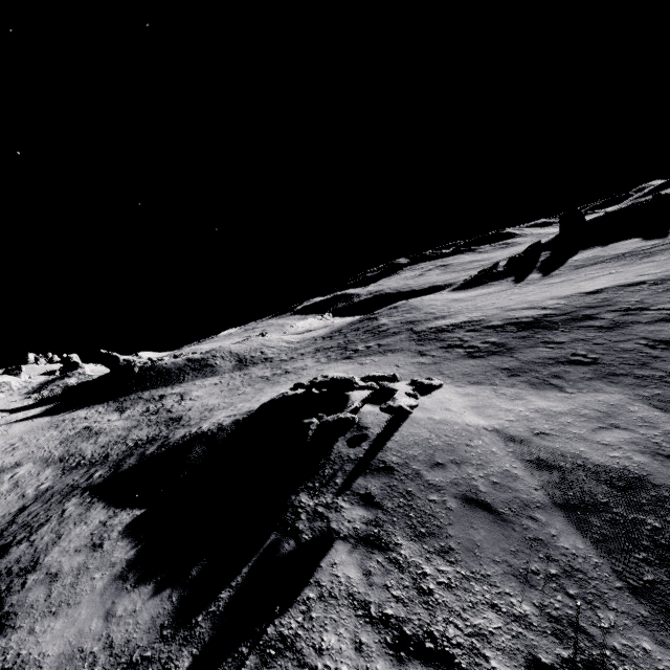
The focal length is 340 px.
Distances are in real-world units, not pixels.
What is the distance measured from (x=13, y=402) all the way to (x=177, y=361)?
20497mm

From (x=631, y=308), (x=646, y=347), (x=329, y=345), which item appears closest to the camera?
(x=646, y=347)

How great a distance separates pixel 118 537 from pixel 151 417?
18037mm

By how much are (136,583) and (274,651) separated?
13.9 ft

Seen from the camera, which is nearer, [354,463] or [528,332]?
[354,463]

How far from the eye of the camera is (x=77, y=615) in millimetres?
7043

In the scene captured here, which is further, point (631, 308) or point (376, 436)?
point (631, 308)

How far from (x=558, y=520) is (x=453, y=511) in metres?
1.94

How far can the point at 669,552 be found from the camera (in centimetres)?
555

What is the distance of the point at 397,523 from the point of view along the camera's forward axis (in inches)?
286

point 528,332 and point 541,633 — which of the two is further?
point 528,332

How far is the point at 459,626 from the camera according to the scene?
17.0 feet

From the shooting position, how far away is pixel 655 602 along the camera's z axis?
5.06m

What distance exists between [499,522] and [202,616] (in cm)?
591

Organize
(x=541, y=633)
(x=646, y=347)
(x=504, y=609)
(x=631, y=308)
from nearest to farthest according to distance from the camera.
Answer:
1. (x=541, y=633)
2. (x=504, y=609)
3. (x=646, y=347)
4. (x=631, y=308)

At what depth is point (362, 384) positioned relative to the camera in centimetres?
1198

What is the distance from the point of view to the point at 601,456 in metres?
7.52

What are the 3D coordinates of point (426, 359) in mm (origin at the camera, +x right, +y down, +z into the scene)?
(4597, 1235, 16812)

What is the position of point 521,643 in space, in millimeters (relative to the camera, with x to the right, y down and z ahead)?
(2728, 4501, 4891)

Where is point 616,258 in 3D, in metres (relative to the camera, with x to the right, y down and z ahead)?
(24.62, -6.74, 29.34)

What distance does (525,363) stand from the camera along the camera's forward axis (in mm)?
13008

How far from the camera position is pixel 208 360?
1499 inches

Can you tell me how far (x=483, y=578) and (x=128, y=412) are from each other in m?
31.0
